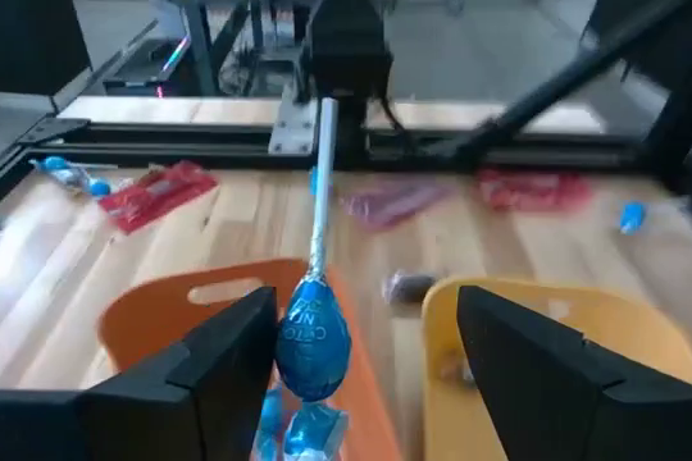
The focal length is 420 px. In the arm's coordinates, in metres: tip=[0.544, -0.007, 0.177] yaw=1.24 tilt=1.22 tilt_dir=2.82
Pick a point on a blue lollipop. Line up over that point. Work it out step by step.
Blue lollipop: pixel (309, 336)
Going straight down, the gripper lands: below the picture
Gap right in the picture ≈ -0.016 m
Gap up in the picture ≈ -0.013 m (measured parallel to the ground, though from here the point appears above the landing spot)
Picture right, in the arm's axes = (cos(yaw), sin(yaw)) = (cos(1.24), sin(1.24)) = (0.325, 0.946)
Picture up, in the arm's axes = (-sin(yaw), cos(yaw)) = (-0.946, 0.325)
Move = gap right × picture right + gap up × picture up = -0.016 × (0.325, 0.946) + (-0.013) × (-0.946, 0.325) = (0.007, -0.019) m
Target = tip + move = (0.544, -0.007) + (0.007, -0.019) = (0.551, -0.026) m
Distance to move = √(0.007² + (-0.019)²) = 0.02025 m
Lined up already (within 0.02 m)? 0.02025 ≥ 0.02, so no
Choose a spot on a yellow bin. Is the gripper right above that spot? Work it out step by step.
Yellow bin: pixel (641, 339)
Going straight down, the gripper lands: below the picture
Gap right in the picture ≈ 0.171 m
Gap up in the picture ≈ 0.077 m
Picture right, in the arm's axes = (cos(yaw), sin(yaw)) = (cos(1.24), sin(1.24)) = (0.325, 0.946)
Picture up, in the arm's axes = (-sin(yaw), cos(yaw)) = (-0.946, 0.325)
Move = gap right × picture right + gap up × picture up = 0.171 × (0.325, 0.946) + 0.077 × (-0.946, 0.325) = (-0.017, 0.187) m
Target = tip + move = (0.544, -0.007) + (-0.017, 0.187) = (0.527, 0.180) m
Distance to move = √((-0.017)² + 0.187²) = 0.188 m
Lined up (within 0.02 m)? 0.188 ≥ 0.02, so no
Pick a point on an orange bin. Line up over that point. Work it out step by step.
Orange bin: pixel (167, 319)
Going straight down, the gripper lands: below the picture
Gap right in the picture ≈ -0.122 m
Gap up in the picture ≈ 0.097 m
Picture right, in the arm's axes = (cos(yaw), sin(yaw)) = (cos(1.24), sin(1.24)) = (0.325, 0.946)
Picture up, in the arm's axes = (-sin(yaw), cos(yaw)) = (-0.946, 0.325)
Move = gap right × picture right + gap up × picture up = -0.122 × (0.325, 0.946) + 0.097 × (-0.946, 0.325) = (-0.131, -0.084) m
Target = tip + move = (0.544, -0.007) + (-0.131, -0.084) = (0.413, -0.091) m
Distance to move = √((-0.131)² + (-0.084)²) = 0.156 m
Lined up already (within 0.02 m)? 0.156 ≥ 0.02, so no
